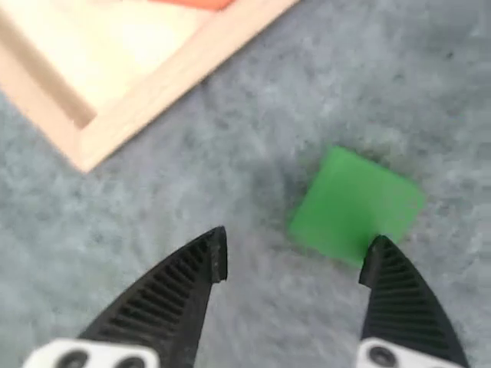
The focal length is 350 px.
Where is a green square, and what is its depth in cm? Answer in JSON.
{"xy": [357, 201], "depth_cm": 12.3}
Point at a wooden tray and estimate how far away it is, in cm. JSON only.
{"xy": [93, 68], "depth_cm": 10.9}
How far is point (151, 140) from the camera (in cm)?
12.0
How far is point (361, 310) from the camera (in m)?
0.150
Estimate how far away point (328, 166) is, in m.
0.118
